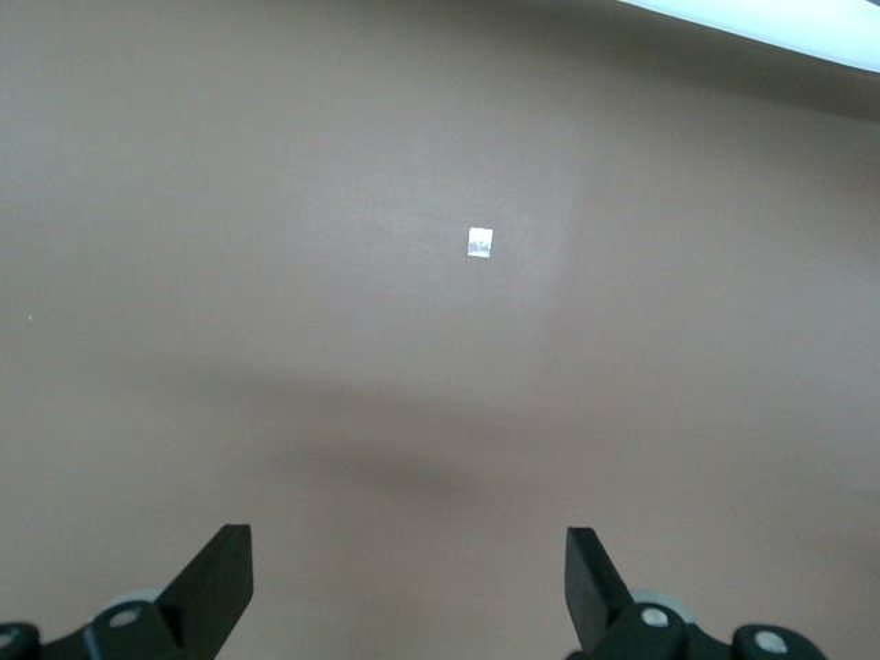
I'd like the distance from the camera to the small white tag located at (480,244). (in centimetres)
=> 56.8
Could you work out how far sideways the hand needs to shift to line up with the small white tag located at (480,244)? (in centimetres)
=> 4.8 to the right
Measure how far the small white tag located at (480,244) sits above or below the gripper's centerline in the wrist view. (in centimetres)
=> 12.4 up
